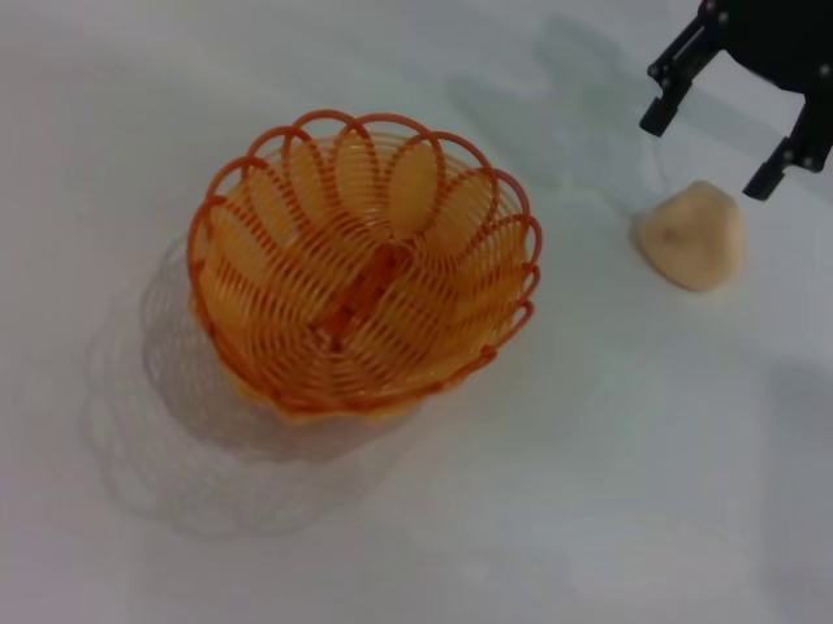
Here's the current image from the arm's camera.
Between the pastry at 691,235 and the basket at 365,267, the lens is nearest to the basket.
